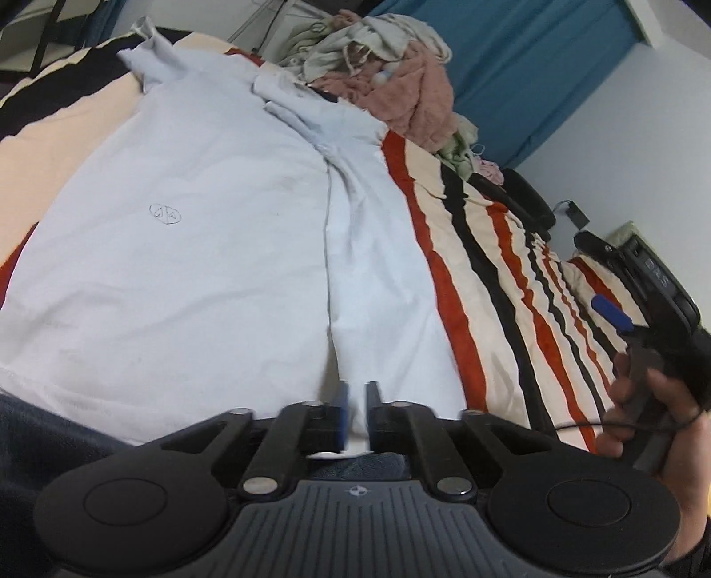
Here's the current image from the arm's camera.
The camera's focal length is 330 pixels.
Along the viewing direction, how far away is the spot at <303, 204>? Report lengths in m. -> 0.327 meters.
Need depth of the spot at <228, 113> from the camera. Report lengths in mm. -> 359 millimeters.
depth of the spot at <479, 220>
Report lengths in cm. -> 78.8 centimeters.
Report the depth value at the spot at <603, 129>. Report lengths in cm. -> 142.7 centimeters.
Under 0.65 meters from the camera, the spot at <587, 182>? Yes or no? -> No.
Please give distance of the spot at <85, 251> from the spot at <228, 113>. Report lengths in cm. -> 28.7 centimeters.
